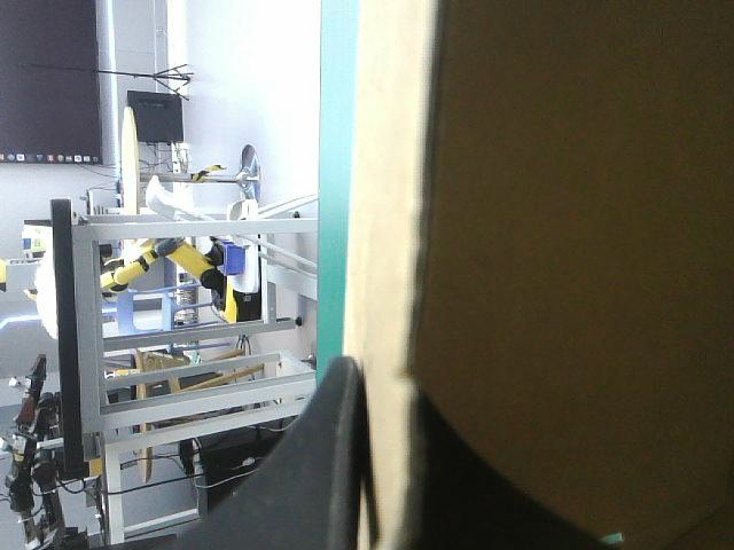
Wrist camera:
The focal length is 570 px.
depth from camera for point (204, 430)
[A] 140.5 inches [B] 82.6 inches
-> B
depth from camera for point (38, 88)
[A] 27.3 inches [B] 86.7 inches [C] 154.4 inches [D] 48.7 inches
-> C
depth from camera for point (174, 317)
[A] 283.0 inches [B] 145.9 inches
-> B
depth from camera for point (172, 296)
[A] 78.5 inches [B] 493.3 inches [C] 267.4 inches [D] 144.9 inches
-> D
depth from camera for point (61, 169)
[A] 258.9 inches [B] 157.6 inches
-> B
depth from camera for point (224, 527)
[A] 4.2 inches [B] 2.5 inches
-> B
